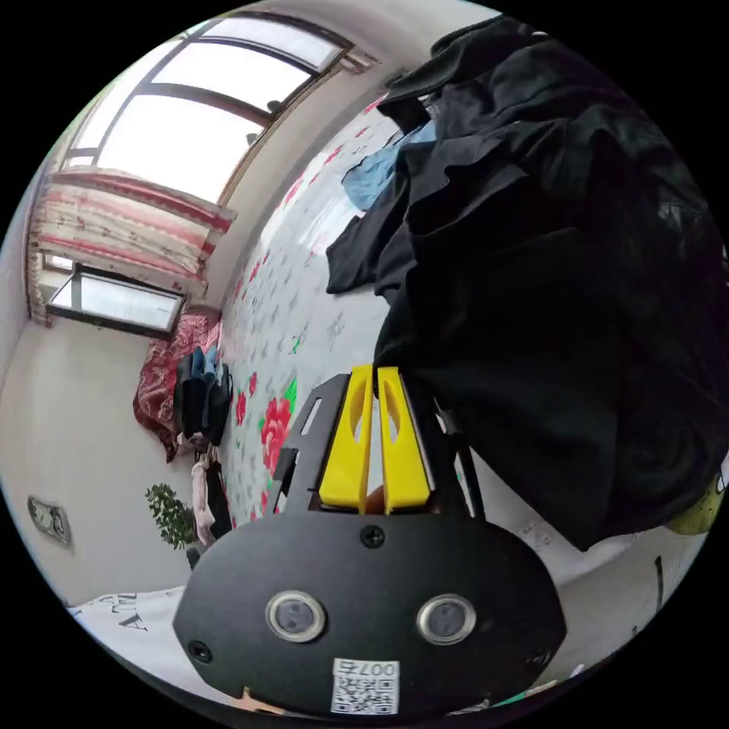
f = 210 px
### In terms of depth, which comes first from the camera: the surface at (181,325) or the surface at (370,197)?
the surface at (370,197)

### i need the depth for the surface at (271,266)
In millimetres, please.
approximately 807 mm

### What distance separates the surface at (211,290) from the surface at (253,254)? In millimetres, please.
approximately 757 mm

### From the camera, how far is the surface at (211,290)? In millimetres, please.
approximately 1593 mm

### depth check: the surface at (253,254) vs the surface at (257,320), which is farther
the surface at (253,254)

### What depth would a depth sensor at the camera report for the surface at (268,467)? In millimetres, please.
approximately 480 mm

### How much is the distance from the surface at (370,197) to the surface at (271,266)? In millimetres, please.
approximately 594 mm

